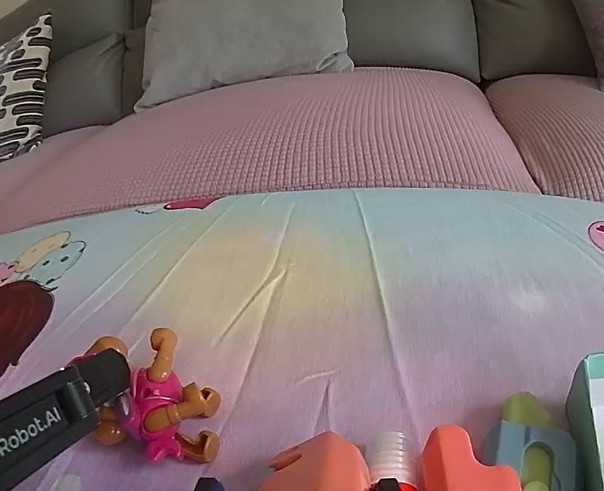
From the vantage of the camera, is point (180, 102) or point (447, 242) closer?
point (447, 242)

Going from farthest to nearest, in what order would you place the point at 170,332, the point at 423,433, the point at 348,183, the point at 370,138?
1. the point at 370,138
2. the point at 348,183
3. the point at 170,332
4. the point at 423,433

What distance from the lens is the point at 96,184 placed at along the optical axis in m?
0.506

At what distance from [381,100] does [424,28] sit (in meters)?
0.357

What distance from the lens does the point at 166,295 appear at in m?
0.256

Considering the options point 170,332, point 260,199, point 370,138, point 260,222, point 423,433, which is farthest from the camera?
point 370,138

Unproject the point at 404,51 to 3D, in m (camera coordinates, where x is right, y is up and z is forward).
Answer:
(0.189, 0.384, 0.781)

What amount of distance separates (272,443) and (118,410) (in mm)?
65

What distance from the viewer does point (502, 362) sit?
17.3cm

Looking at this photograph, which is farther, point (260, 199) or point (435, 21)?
point (435, 21)

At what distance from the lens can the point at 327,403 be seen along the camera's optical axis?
0.569 feet

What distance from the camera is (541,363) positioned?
0.168 metres

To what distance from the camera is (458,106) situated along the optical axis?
0.520 metres

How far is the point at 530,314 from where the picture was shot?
0.194 metres

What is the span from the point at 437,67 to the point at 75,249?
0.723 meters

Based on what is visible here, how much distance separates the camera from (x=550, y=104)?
536mm

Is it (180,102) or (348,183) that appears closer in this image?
(348,183)

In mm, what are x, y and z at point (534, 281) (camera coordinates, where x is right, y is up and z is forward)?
(123, -12, 213)

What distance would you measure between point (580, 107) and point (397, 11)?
420mm

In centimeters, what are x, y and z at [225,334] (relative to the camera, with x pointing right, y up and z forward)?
(-3.9, -4.4, 21.9)

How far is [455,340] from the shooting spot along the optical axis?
18.9cm

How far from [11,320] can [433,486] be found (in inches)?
11.86

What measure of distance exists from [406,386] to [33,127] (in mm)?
1095
